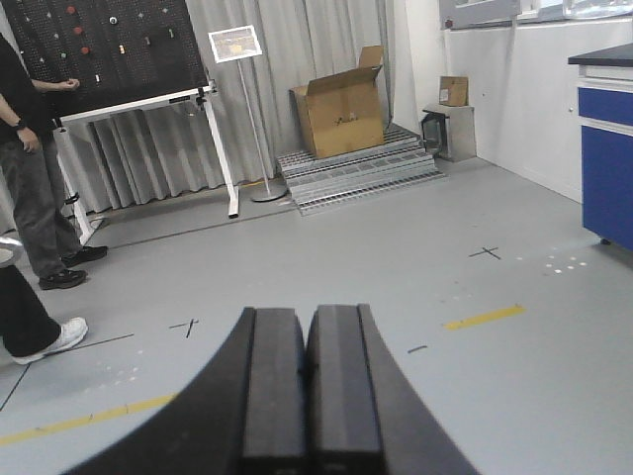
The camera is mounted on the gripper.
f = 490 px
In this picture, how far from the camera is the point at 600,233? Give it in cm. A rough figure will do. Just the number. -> 186
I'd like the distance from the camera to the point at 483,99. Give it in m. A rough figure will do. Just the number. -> 2.86
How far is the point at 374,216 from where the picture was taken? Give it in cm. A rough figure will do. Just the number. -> 263
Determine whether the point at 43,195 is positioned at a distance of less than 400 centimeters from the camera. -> yes
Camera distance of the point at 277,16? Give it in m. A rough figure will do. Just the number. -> 3.57
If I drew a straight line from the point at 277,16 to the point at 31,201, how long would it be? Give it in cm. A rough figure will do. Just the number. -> 211
